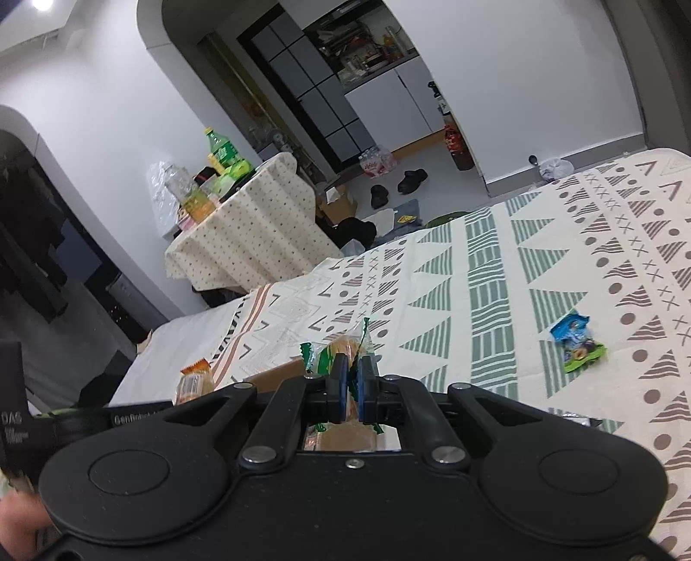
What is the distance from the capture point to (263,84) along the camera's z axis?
2817mm

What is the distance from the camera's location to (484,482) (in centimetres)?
4.6

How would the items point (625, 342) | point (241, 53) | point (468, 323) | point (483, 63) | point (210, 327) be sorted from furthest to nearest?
point (241, 53) → point (483, 63) → point (210, 327) → point (468, 323) → point (625, 342)

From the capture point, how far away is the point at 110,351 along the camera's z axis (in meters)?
2.179

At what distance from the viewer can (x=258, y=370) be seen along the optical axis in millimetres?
605

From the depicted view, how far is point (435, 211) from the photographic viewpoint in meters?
1.636

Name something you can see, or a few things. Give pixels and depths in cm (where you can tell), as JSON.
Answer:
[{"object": "green-and-white wrapped snack", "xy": [340, 350]}, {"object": "cracker pack", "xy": [194, 381]}, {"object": "blue-and-green snack packet", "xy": [577, 340], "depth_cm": 25.0}]

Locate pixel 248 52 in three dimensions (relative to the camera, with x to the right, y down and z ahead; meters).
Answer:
(-1.106, -2.400, 2.572)

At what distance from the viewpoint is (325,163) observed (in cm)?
333.8

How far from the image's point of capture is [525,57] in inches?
37.18

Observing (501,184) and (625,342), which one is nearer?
(625,342)

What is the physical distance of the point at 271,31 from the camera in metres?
2.396

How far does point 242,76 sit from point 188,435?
3636mm

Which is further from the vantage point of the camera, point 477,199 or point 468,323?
point 477,199

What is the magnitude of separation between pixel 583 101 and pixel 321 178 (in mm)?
2733

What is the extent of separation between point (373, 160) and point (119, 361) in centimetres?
273.8

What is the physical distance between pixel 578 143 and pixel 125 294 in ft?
9.639

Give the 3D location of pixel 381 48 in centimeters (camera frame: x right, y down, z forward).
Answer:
(24.3, -211.8, 232.4)
